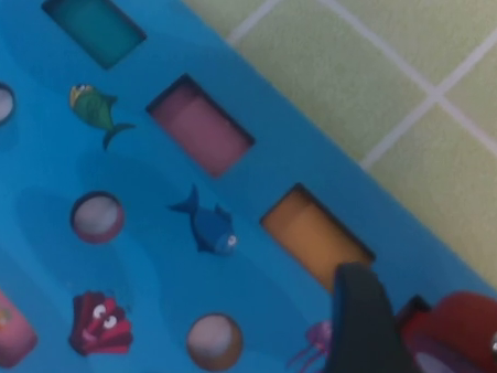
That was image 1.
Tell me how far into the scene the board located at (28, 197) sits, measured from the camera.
153 mm

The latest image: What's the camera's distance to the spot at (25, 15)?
167 mm

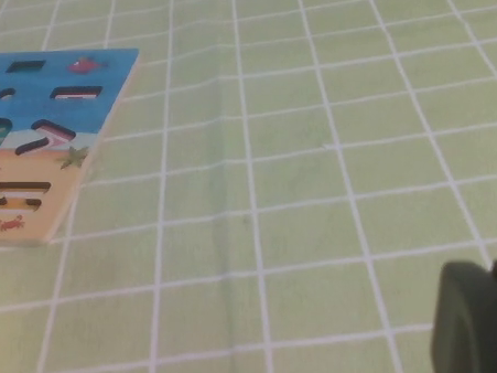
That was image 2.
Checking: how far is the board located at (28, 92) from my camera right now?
452 mm

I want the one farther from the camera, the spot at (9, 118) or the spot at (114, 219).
the spot at (9, 118)

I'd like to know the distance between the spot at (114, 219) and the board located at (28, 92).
147 mm

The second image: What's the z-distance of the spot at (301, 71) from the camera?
441 mm

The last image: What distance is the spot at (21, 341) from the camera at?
305 mm

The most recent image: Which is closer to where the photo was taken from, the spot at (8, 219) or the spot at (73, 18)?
the spot at (8, 219)

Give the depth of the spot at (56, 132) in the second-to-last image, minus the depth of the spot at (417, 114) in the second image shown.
-237 mm

